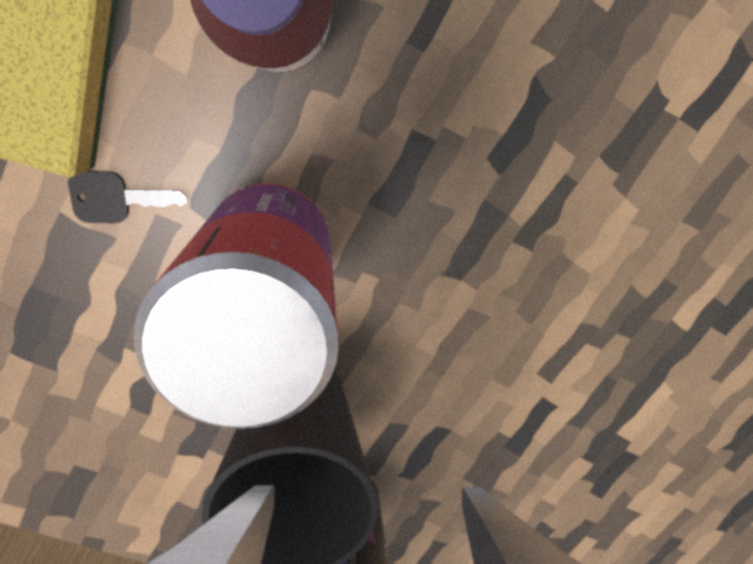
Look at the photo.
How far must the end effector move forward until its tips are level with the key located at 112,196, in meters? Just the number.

0.154

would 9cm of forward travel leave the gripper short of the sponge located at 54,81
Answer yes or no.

yes

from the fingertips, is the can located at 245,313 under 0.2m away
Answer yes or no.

yes

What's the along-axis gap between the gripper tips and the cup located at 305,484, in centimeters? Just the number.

15.9

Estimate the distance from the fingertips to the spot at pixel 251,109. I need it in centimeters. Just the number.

20.0

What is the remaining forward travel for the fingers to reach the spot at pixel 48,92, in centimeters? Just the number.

12.0

